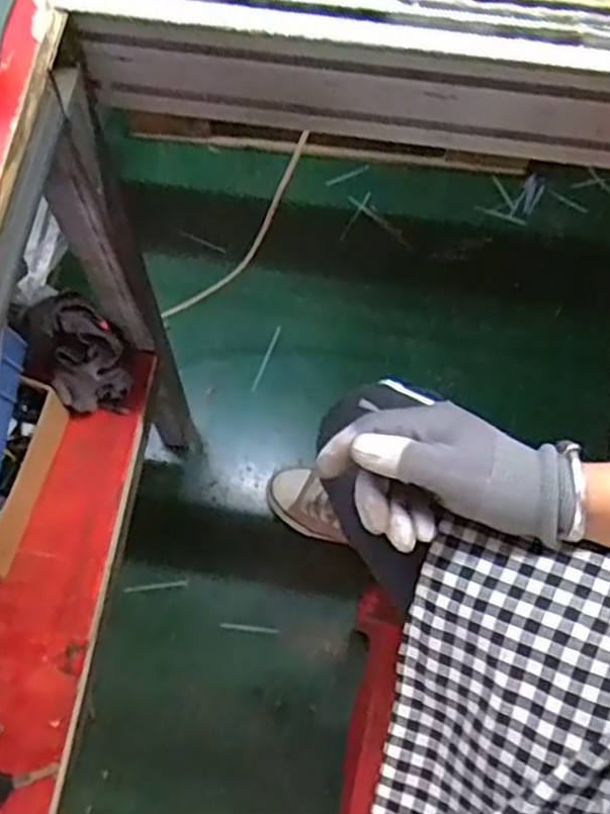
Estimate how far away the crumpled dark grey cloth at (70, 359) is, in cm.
73.5
